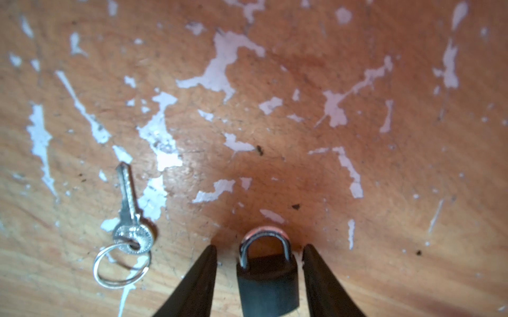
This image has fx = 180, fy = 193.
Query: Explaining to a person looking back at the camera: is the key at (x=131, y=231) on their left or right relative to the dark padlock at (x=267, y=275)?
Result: right
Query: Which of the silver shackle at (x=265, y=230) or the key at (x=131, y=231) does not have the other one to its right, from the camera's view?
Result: the silver shackle
